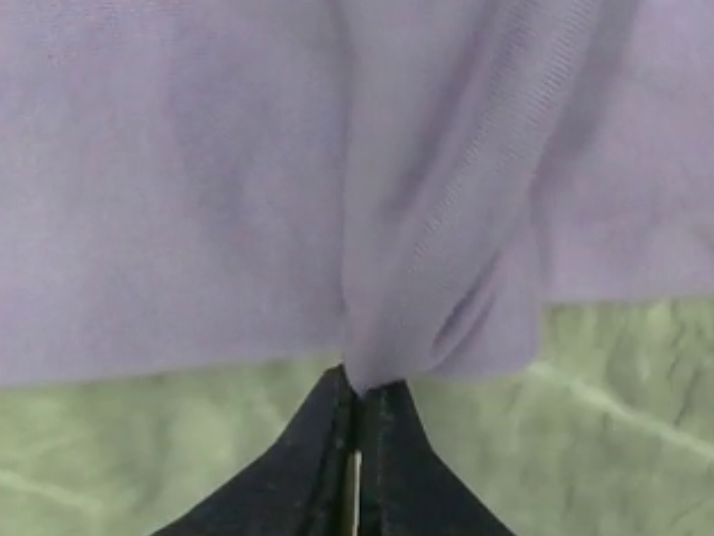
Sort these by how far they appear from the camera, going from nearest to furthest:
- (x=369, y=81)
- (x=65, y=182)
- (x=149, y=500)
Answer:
(x=369, y=81) → (x=65, y=182) → (x=149, y=500)

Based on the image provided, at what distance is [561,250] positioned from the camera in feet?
0.561

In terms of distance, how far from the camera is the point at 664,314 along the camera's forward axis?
179mm

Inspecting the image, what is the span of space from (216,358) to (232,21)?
0.221 ft

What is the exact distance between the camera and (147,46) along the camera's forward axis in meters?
0.162

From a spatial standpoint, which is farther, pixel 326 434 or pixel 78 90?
pixel 78 90

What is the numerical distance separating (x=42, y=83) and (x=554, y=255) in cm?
10.0

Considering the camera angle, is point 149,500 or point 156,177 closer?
point 156,177

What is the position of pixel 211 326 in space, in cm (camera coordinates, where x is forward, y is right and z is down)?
(18.2, -2.9, 1.2)

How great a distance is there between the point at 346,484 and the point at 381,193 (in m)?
0.070

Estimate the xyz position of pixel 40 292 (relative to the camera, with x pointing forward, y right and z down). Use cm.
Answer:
(18.1, -6.3, 0.5)

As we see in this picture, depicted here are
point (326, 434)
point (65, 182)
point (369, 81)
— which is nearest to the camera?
point (326, 434)

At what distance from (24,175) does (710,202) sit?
128 millimetres

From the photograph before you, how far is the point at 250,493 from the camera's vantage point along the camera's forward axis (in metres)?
0.094

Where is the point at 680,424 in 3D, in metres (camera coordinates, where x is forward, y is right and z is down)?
(0.188, 0.069, 0.033)

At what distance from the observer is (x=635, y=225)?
16.8 centimetres

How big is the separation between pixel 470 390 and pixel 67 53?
0.336ft

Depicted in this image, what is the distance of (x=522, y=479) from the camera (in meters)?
0.196

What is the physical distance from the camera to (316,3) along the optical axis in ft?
0.505

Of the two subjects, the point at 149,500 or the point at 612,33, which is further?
the point at 149,500

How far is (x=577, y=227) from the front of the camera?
0.169 meters

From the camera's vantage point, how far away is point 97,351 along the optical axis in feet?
0.610

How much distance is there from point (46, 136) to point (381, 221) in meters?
0.065
